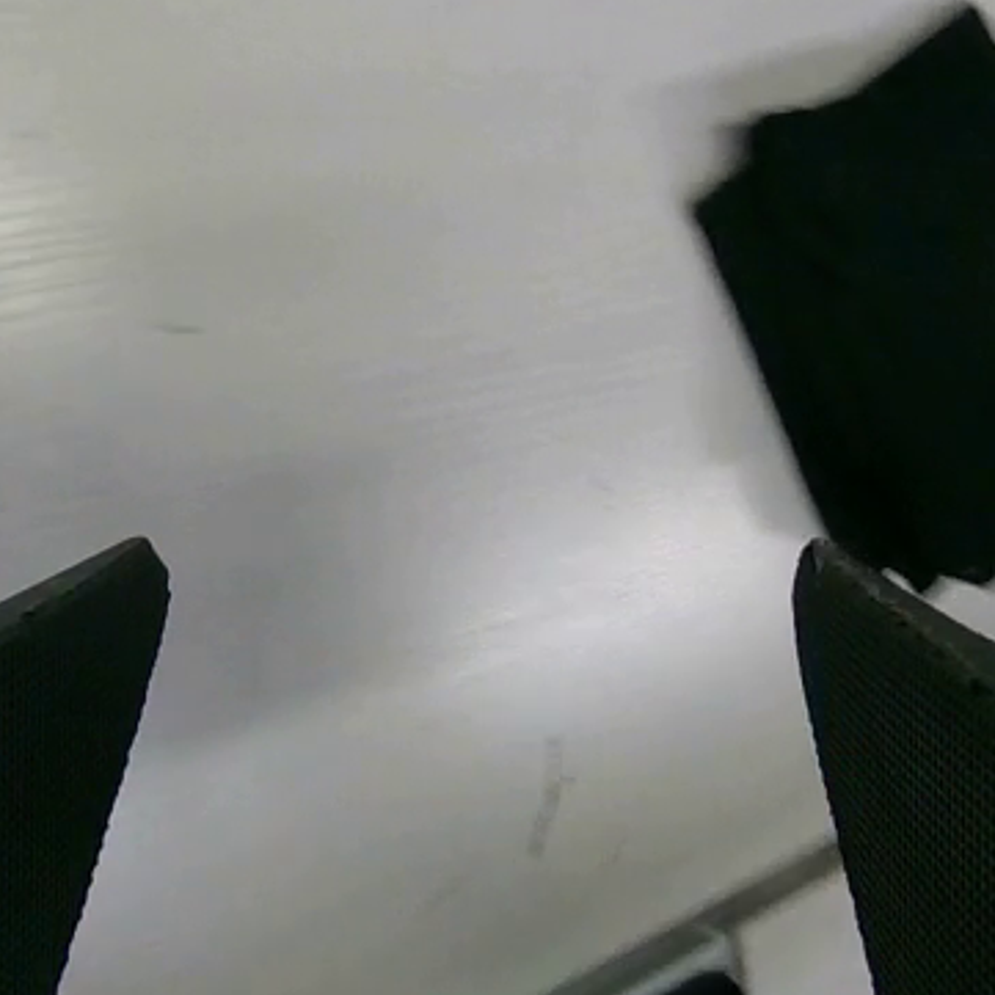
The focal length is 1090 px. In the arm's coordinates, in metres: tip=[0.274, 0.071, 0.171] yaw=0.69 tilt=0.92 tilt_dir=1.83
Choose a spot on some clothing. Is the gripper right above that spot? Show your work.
Clothing: pixel (880, 230)
Where the gripper would land: (206, 453)
Error right in the picture ≈ 0.244 m
Error up in the picture ≈ 0.073 m
Picture right, in the arm's axes = (cos(yaw), sin(yaw)) = (cos(0.69), sin(0.69)) = (0.771, 0.637)
Picture up, in the arm's axes = (-sin(yaw), cos(yaw)) = (-0.637, 0.771)
Move = error right × picture right + error up × picture up = 0.244 × (0.771, 0.637) + 0.073 × (-0.637, 0.771) = (0.142, 0.212) m
Target = tip + move = (0.274, 0.071) + (0.142, 0.212) = (0.416, 0.283) m
Length of the move = √(0.142² + 0.212²) = 0.255 m
Lined up (within 0.02 m)? 0.255 ≥ 0.02, so no
